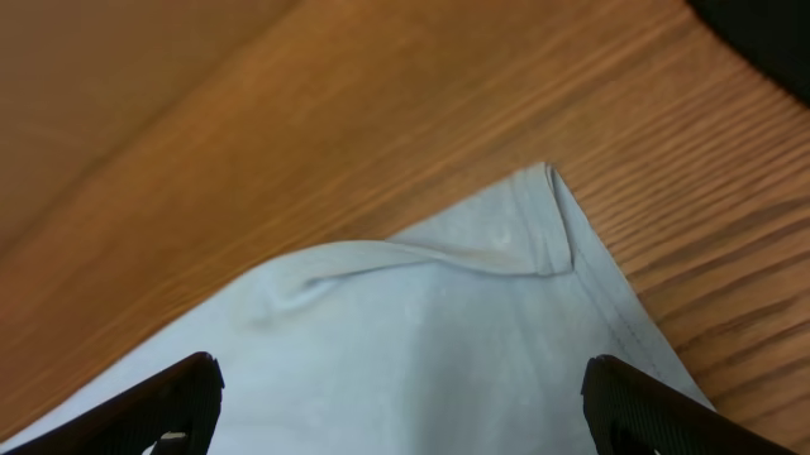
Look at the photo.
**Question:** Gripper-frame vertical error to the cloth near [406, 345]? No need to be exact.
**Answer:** It's 6 cm down in the gripper's frame.

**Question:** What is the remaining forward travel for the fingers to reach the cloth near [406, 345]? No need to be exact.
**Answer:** It's 8 cm.

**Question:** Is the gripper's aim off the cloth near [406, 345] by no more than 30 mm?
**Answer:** No.

